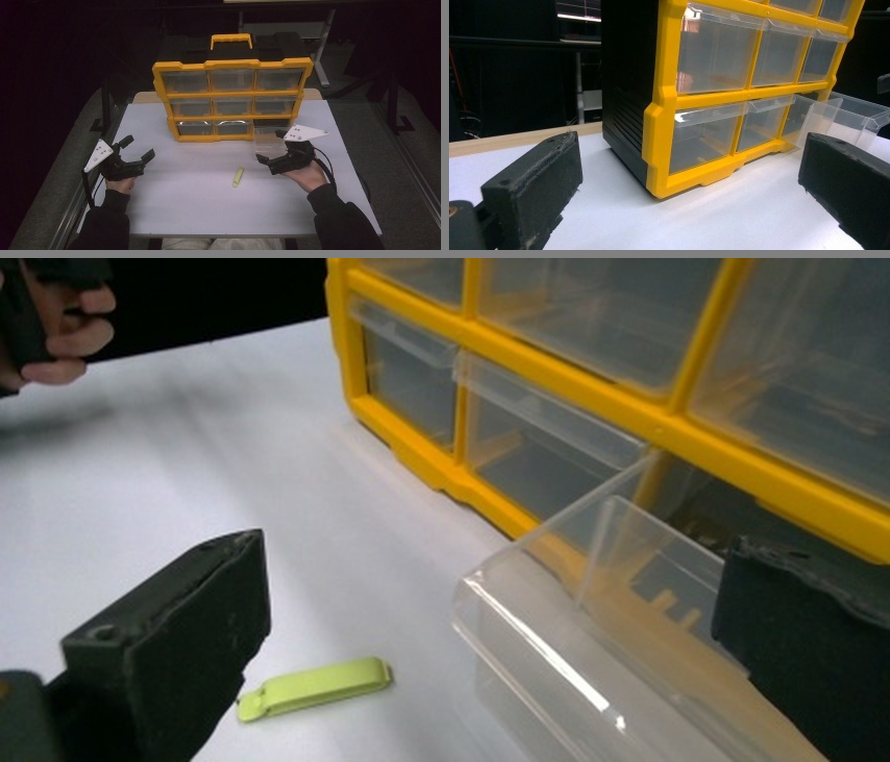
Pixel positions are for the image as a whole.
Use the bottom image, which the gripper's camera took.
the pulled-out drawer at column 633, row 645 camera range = 20.2 centimeters
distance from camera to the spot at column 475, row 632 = 13.2 centimeters
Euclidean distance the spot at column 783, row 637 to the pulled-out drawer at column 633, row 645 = 13.6 centimeters
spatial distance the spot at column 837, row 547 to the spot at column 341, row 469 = 28.4 centimeters
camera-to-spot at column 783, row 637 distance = 7.5 centimeters
